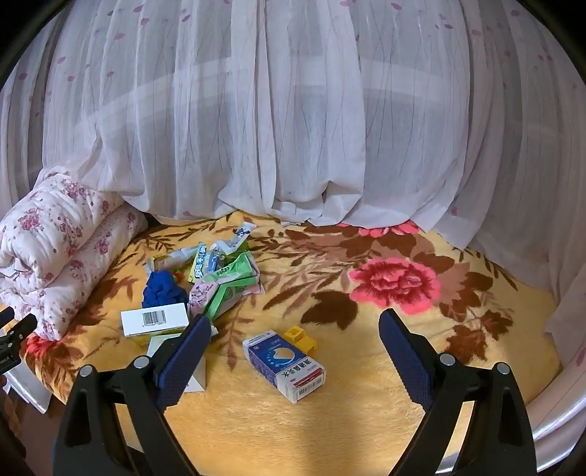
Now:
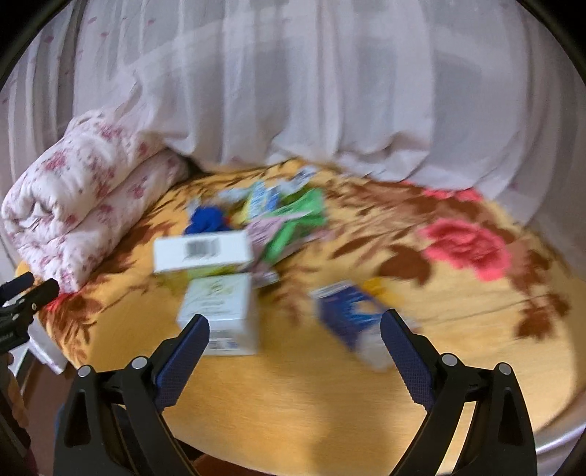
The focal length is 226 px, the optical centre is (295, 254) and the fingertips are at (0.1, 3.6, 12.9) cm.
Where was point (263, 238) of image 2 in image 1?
[203, 300]
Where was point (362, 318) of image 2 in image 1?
[281, 361]
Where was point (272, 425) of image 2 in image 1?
[219, 442]
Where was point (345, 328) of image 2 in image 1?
[268, 369]
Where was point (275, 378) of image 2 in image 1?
[218, 408]
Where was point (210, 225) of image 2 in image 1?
[163, 288]
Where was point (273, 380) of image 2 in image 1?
[216, 410]
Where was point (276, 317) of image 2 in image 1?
[218, 361]
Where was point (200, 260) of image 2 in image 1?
[154, 326]
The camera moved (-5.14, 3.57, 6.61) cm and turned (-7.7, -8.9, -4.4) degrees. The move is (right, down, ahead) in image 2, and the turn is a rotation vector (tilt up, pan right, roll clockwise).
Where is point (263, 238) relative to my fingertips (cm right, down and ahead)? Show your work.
Same point in image 1: (203, 300)
Lens distortion: too large to triangulate
Depth: about 26.4 cm
Right of the camera = (x - centre x) * depth / focal length = (263 - 295) * 26.4 / 226 = -3.7 cm
Down from the camera = (y - centre y) * depth / focal length = (238 - 254) * 26.4 / 226 = -1.9 cm
Offset = (right, down, depth) - fingertips = (-3.7, -1.9, 26.4) - (0.1, 3.6, 12.9) = (-3.8, -5.5, 13.5) cm
Between the fingers? no
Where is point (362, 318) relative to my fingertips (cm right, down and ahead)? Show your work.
Same point in image 1: (281, 361)
Lens distortion: too large to triangulate
Depth: about 19.8 cm
Right of the camera: about 6.2 cm
Down from the camera: about 6.0 cm
Offset = (right, down, depth) - fingertips = (6.2, 6.0, 19.8) - (0.1, 3.6, 12.9) = (6.1, 2.4, 6.9) cm
Between the fingers? no
